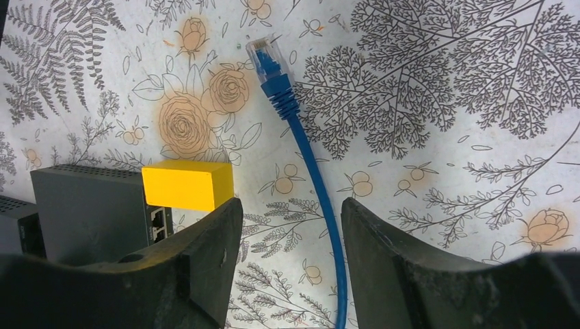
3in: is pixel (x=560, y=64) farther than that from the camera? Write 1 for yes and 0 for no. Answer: 1
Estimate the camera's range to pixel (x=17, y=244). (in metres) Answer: about 0.234m
